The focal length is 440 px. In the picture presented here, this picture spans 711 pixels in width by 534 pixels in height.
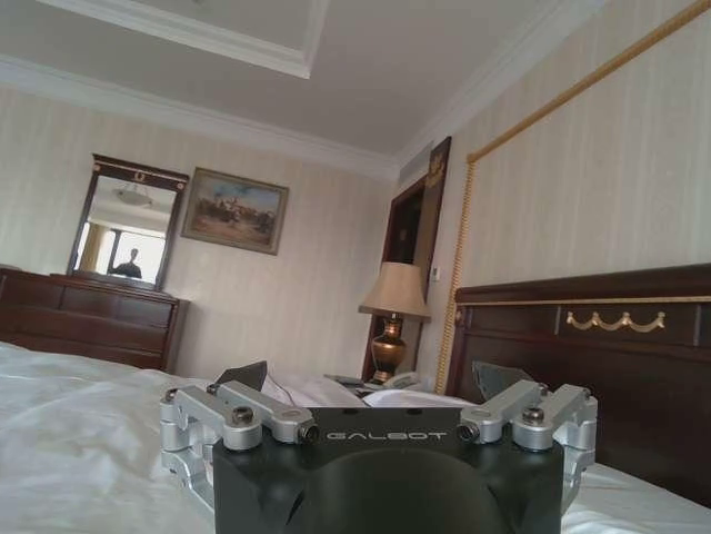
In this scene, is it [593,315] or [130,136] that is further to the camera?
[130,136]

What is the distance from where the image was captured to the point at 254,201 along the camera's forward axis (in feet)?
12.32

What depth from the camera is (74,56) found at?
10.427 ft

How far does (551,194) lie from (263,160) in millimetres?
2681

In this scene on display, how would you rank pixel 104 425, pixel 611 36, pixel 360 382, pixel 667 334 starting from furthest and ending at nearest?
pixel 360 382 > pixel 611 36 > pixel 667 334 > pixel 104 425

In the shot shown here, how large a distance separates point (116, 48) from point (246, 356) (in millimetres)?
2469

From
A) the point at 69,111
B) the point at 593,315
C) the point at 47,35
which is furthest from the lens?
the point at 69,111

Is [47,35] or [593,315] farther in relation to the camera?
[47,35]

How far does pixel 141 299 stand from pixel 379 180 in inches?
88.62

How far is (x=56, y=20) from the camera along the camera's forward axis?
2.77 metres

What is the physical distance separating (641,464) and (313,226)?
121.88 inches

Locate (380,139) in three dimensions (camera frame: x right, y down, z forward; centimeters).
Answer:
(25.9, -110.6, 369.7)

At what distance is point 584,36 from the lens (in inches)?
67.73

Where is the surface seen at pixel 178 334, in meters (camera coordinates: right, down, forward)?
(-1.317, 0.495, 3.325)

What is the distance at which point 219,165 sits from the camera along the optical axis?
3721 mm

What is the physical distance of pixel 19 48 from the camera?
10.515 feet

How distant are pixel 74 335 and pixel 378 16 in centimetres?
276.9

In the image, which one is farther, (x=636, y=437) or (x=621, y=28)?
(x=621, y=28)

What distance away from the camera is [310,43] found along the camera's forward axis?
2.69 meters

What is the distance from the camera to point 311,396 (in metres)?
1.20

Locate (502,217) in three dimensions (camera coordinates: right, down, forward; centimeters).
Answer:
(72.5, -24.8, 206.0)

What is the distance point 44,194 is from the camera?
339.5cm

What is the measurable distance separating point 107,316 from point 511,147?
277.8cm
